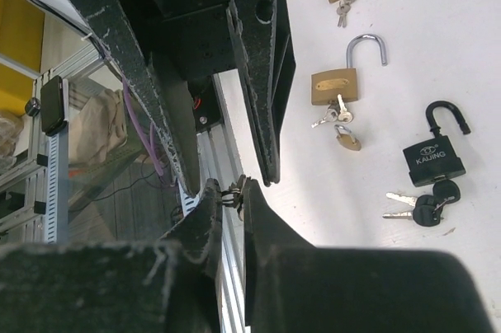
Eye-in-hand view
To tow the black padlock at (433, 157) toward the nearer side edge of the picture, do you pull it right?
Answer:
yes
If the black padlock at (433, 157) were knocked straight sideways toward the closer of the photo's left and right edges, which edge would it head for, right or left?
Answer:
right
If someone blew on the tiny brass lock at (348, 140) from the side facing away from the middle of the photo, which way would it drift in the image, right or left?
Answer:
left
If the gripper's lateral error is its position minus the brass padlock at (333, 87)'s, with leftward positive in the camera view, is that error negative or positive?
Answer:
positive
